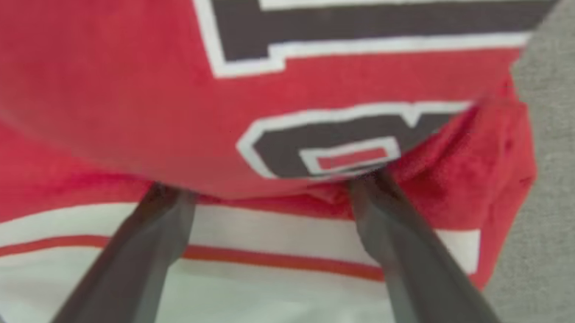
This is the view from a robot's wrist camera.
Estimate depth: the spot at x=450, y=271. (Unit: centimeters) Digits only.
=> 6.8
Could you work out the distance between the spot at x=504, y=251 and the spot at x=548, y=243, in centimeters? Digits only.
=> 1.4
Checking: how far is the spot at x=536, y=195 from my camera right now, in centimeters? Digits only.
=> 11.6
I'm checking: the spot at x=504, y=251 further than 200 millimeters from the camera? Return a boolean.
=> false
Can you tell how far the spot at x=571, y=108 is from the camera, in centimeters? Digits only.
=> 10.7
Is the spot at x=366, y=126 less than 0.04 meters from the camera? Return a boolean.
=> false
